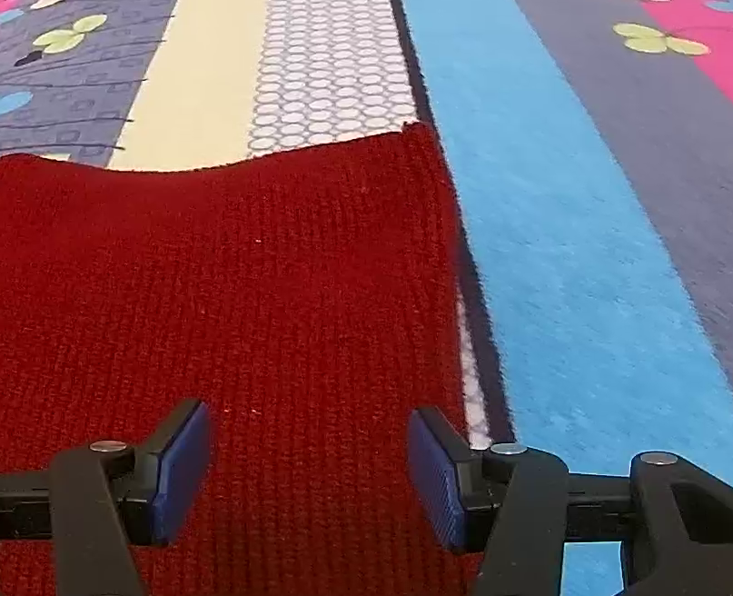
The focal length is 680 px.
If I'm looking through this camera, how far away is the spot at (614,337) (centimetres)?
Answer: 28.3 centimetres
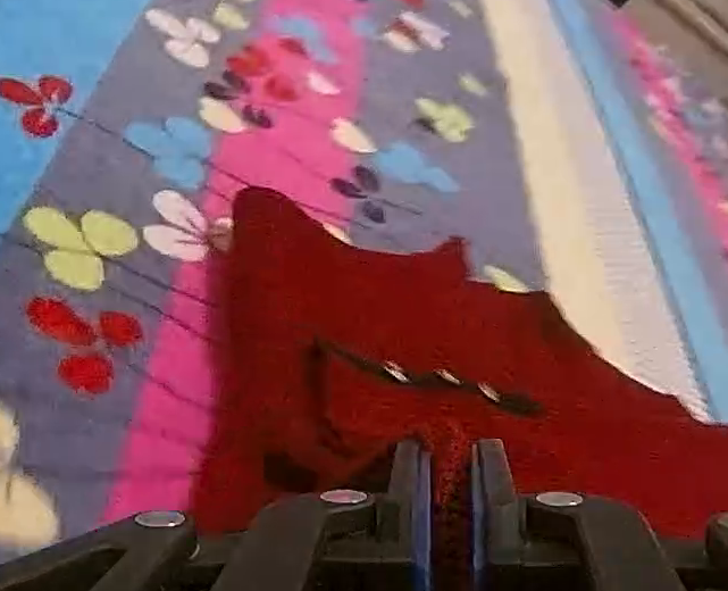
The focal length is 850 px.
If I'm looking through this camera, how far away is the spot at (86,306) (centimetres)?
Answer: 42.4 centimetres
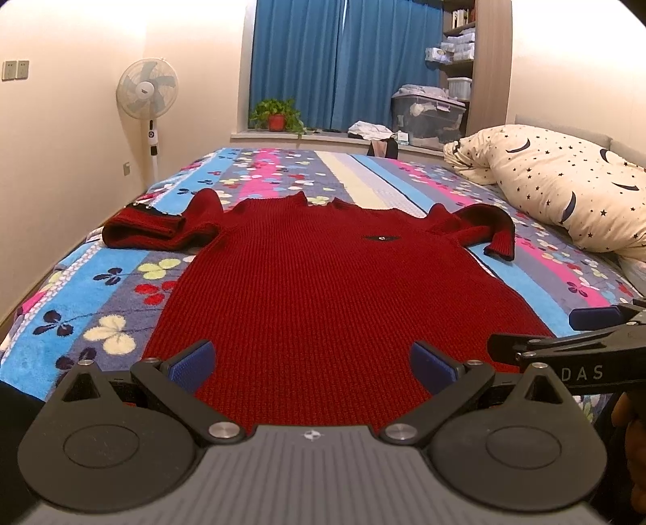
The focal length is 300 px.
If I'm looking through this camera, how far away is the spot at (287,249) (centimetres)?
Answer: 47.6 centimetres
